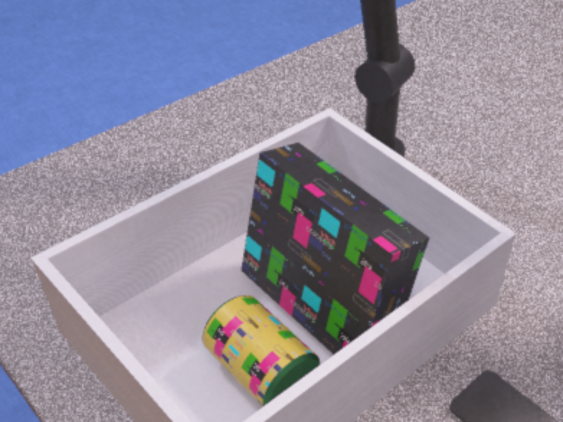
For this image, determine the depth of the can at (257, 347). Report lengths in centimetres. Round it. Write numbers in words.
Seventy-three centimetres.
Which object has the greater depth, the spot at pixel (308, 254) or the spot at pixel (117, 134)?
The spot at pixel (117, 134).
Which of these two is further from the camera: the spot at pixel (212, 143), the spot at pixel (334, 330)?
The spot at pixel (212, 143).
Give me the direct distance from the can at (257, 347) to the box at (327, 247). Report lengths in centimetres. Round it. Write numbers in words.
Twelve centimetres.
How far does the spot at pixel (334, 252) sit from the spot at pixel (212, 143) in centimetres? Round it. Write numbers in words.
Forty-one centimetres.
Camera-to-spot at pixel (235, 248) range in centimetres? Round it. Write numbers in words.
Ninety-four centimetres.
What distance is there between the spot at pixel (235, 248) and the spot at pixel (117, 134) in centimetres? Round it. Write numbers in words.
Thirty centimetres.
